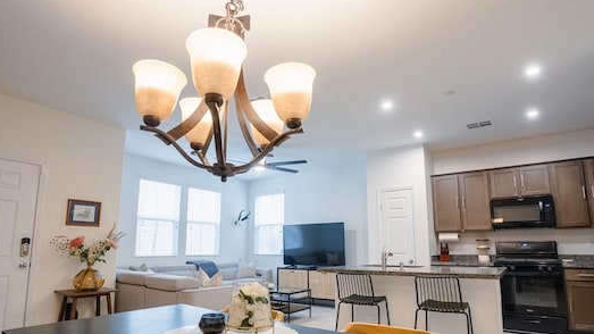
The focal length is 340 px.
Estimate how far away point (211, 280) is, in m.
4.520
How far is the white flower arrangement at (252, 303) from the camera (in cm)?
137.5
